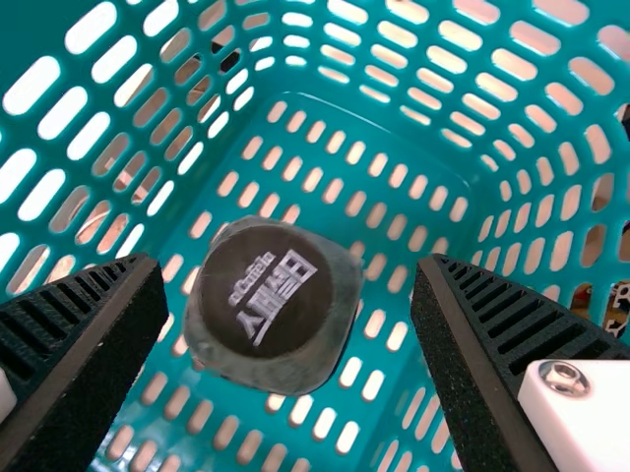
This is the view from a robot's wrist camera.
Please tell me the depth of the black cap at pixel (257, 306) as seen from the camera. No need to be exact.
Approximately 11 cm.
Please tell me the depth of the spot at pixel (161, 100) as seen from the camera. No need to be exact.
Approximately 21 cm.
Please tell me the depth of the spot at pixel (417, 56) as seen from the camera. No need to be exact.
Approximately 24 cm.
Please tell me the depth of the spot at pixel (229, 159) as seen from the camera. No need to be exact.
Approximately 30 cm.
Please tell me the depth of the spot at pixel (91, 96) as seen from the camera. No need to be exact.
Approximately 17 cm.
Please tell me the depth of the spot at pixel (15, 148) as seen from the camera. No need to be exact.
Approximately 15 cm.
